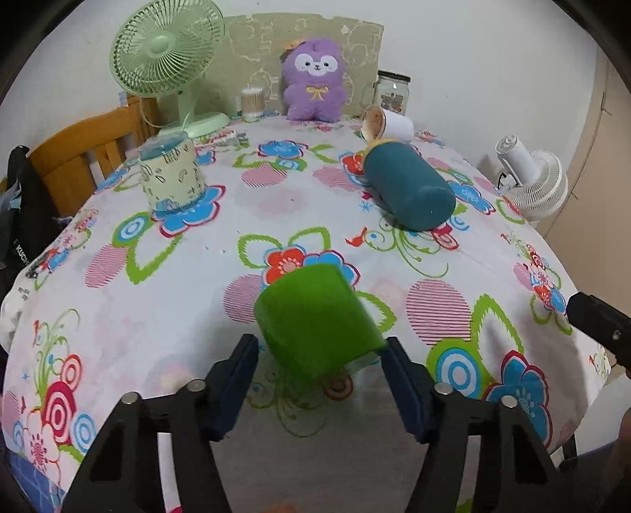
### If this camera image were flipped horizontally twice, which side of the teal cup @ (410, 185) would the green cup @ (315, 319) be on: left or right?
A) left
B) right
A) left

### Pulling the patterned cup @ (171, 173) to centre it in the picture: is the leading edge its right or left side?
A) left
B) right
B) right

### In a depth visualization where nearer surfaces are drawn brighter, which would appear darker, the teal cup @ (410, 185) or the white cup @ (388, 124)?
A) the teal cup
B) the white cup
B) the white cup

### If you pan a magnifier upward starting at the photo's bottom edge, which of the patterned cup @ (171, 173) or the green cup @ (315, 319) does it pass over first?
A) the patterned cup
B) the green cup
B) the green cup

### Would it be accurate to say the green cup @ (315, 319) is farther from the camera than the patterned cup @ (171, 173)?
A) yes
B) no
B) no

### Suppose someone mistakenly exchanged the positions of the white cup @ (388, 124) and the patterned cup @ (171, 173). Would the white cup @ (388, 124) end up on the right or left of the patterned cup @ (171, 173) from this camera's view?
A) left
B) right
A) left

